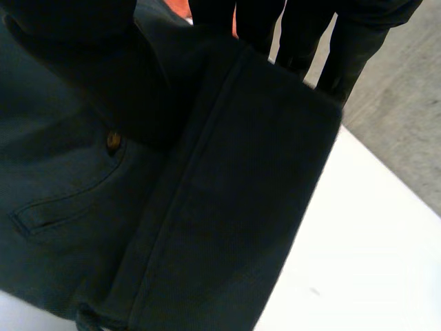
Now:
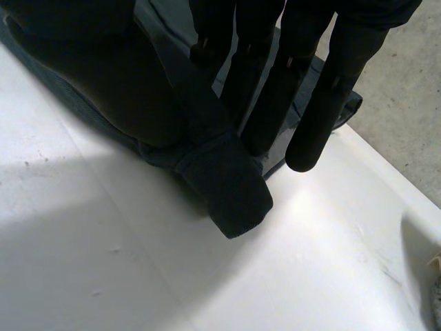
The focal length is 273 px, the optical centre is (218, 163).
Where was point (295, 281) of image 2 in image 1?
out of view
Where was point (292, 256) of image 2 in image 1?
out of view
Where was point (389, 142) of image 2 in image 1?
out of view
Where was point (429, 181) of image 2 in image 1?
out of view
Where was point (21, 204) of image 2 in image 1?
out of view
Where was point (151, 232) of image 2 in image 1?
out of view
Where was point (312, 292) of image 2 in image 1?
out of view
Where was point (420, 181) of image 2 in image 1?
out of view
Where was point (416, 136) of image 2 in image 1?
out of view
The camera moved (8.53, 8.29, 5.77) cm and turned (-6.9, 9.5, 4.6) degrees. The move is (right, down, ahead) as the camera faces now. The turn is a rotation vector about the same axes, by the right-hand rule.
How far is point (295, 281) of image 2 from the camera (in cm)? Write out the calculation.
In image 1: out of view, so can't triangulate
Depth ≈ 14.0 cm
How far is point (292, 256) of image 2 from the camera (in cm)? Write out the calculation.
In image 1: out of view, so can't triangulate
Depth ≈ 15.2 cm
